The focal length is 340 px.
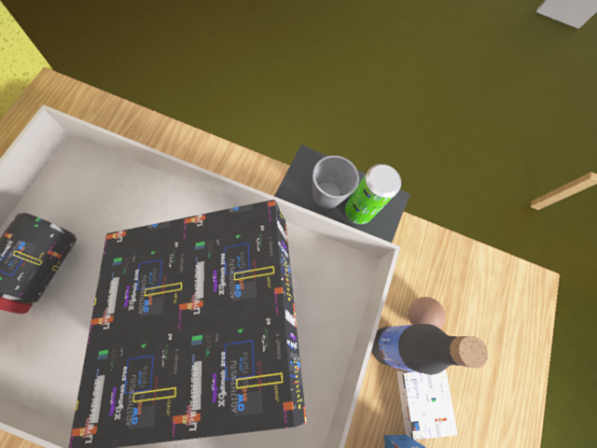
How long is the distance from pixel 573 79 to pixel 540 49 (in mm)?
260

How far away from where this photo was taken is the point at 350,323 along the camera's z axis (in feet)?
1.82

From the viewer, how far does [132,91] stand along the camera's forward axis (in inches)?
64.90

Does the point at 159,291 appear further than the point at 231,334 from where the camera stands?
Yes

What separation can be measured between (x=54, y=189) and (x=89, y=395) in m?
0.36

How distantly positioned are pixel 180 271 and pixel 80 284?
0.23 meters

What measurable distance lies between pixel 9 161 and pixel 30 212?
3.33 inches

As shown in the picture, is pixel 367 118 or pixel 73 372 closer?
pixel 73 372

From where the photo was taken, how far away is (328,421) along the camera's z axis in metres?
0.51

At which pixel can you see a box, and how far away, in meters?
(192, 332), 0.375 meters

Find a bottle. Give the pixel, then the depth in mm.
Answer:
(426, 349), 391 mm

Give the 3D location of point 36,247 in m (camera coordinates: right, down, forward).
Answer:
(-0.357, 0.032, 0.466)

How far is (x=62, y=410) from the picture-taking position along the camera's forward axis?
0.47 m

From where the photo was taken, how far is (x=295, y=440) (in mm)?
494

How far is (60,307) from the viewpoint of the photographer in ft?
1.68

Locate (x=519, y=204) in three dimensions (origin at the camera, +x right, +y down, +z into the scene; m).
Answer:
(1.099, -0.095, 1.700)

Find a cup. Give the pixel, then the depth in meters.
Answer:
[334,181], 0.620 meters

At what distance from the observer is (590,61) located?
2.08m

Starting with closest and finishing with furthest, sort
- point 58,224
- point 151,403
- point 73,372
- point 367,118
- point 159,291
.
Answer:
point 151,403
point 159,291
point 73,372
point 58,224
point 367,118

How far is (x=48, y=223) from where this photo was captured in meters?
0.48
